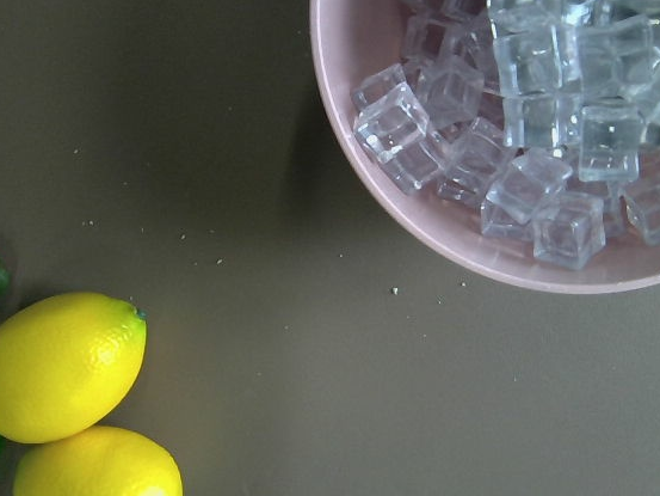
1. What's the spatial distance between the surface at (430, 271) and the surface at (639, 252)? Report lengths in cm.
~10.9 cm
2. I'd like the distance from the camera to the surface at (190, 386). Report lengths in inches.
Approximately 12.5 in.
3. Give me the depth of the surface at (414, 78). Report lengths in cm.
It's about 25.1 cm away.
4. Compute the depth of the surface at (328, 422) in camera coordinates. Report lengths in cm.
The depth is 31.8 cm.
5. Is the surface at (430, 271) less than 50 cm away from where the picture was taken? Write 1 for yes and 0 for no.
1
